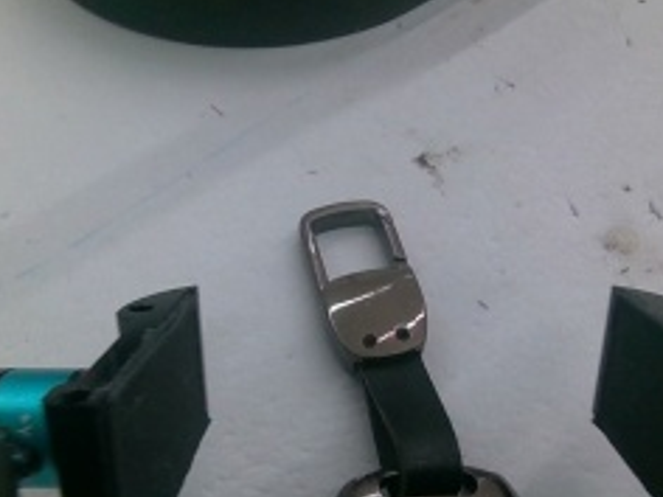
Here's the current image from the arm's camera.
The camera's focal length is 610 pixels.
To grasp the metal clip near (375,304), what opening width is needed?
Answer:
0.020 m
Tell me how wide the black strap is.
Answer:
0.013 m
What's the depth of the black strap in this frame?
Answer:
0.108 m
